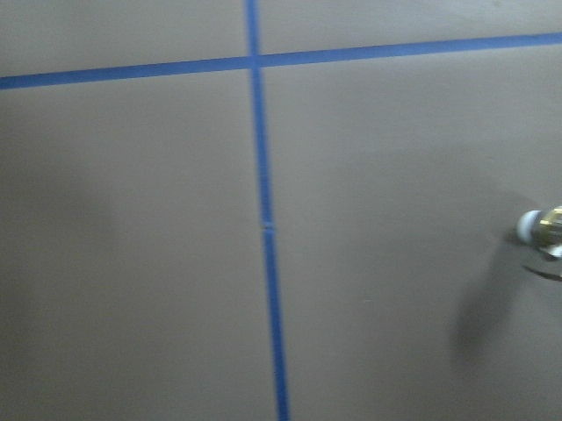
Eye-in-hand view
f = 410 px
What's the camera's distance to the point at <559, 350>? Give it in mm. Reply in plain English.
About 343 mm.

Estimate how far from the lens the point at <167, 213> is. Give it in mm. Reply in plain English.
Roughly 331 mm from the viewpoint.

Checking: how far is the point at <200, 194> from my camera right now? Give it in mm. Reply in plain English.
The depth is 332 mm.

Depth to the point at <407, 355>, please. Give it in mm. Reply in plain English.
339 mm.

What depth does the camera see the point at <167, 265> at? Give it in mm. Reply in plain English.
Somewhere near 332 mm.

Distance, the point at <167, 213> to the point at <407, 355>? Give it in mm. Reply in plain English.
Looks like 230 mm.

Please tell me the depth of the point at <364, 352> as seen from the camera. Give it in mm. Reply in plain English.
Roughly 338 mm from the viewpoint.

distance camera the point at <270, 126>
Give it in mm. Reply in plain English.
333 mm.

